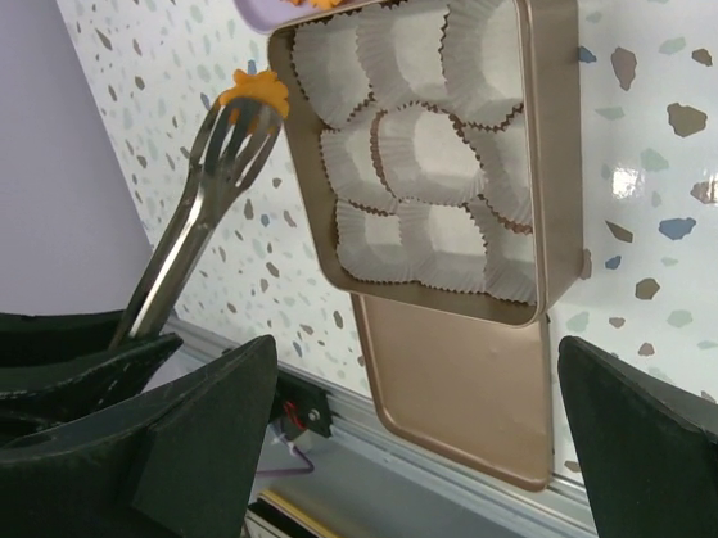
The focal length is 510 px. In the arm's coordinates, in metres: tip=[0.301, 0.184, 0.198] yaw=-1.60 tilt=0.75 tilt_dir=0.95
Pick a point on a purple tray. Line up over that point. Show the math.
Purple tray: at (261, 7)
Going straight down, the gripper lands at: (625, 193)
Gap right in the image: about -0.288 m
Gap up in the image: about 0.096 m
Image right, in the arm's axes = (cos(yaw), sin(yaw)) = (cos(-1.60), sin(-1.60)) = (-0.029, -1.000)
Image up, in the arm's axes = (-sin(yaw), cos(yaw)) = (1.000, -0.029)
Move = gap right * image right + gap up * image up = -0.288 * (-0.029, -1.000) + 0.096 * (1.000, -0.029) = (0.104, 0.285) m
Target = tip + move = (0.301, 0.184) + (0.104, 0.285) = (0.405, 0.469) m
Distance to move = sqrt(0.104^2 + 0.285^2) = 0.303 m
Lined up before moving (within 0.02 m)? 0.303 >= 0.02, so no
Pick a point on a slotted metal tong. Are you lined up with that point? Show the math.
Slotted metal tong: at (235, 139)
Going straight down, the gripper lands at: (625, 193)
Gap right in the image: about -0.201 m
Gap up in the image: about 0.023 m
Image right, in the arm's axes = (cos(yaw), sin(yaw)) = (cos(-1.60), sin(-1.60)) = (-0.029, -1.000)
Image up, in the arm's axes = (-sin(yaw), cos(yaw)) = (1.000, -0.029)
Move = gap right * image right + gap up * image up = -0.201 * (-0.029, -1.000) + 0.023 * (1.000, -0.029) = (0.029, 0.200) m
Target = tip + move = (0.301, 0.184) + (0.029, 0.200) = (0.330, 0.384) m
Distance to move = sqrt(0.029^2 + 0.200^2) = 0.202 m
Lined up (within 0.02 m)? 0.202 >= 0.02, so no
